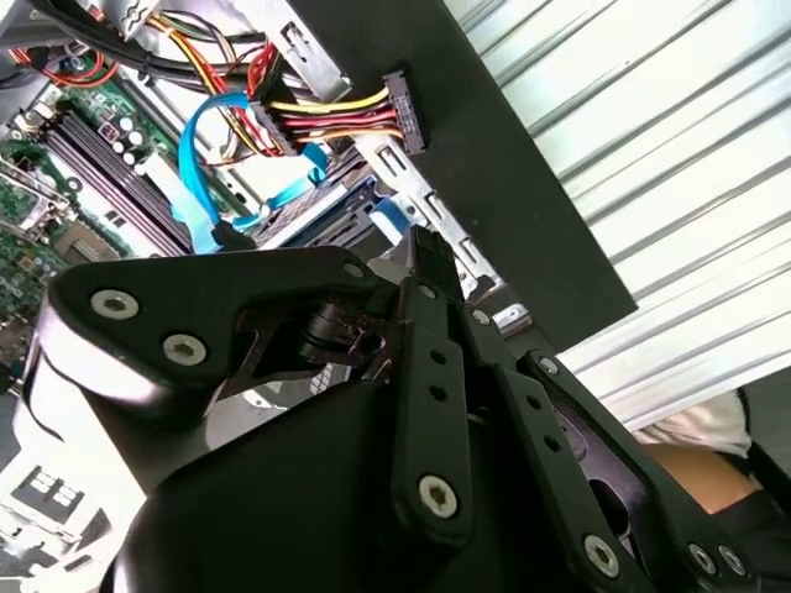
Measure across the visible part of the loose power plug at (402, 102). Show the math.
Physical size ≈ 2.4 cm
Edges: (393, 72), (418, 153)
Apparent size = √((418 − 393)² + (153 − 72)²) = 85 px
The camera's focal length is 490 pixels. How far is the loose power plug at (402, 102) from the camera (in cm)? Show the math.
Distance from the camera = focal length × physical size / apparent size = 490 × 2.4 / 85 = 13.8 cm
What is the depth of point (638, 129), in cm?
32.0
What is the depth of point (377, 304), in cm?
11.6
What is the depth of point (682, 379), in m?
0.420
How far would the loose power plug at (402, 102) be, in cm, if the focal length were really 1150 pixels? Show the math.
Distance from the camera = focal length × physical size / apparent size = 1150 × 2.4 / 85 = 32.5 cm
